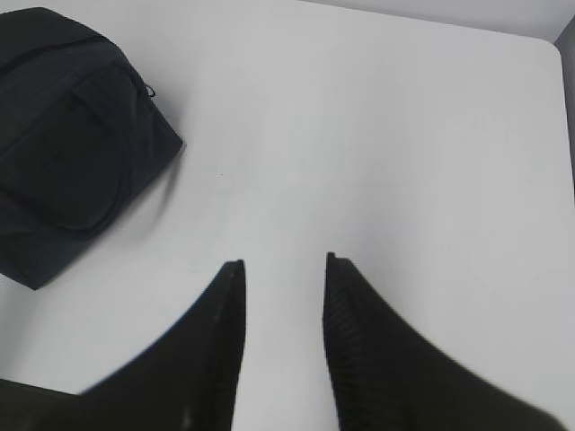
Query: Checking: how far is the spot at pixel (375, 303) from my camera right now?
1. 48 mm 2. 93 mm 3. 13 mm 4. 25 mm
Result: 2. 93 mm
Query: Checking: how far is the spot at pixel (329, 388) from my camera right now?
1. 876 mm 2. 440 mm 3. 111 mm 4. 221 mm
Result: 2. 440 mm
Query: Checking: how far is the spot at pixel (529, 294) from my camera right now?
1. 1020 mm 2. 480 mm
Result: 2. 480 mm
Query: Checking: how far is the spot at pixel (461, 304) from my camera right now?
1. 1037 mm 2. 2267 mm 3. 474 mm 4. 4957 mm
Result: 3. 474 mm
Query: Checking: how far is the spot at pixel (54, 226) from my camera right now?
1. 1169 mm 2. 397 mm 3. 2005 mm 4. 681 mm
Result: 2. 397 mm
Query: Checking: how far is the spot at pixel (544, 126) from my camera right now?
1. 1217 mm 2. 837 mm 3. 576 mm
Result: 3. 576 mm
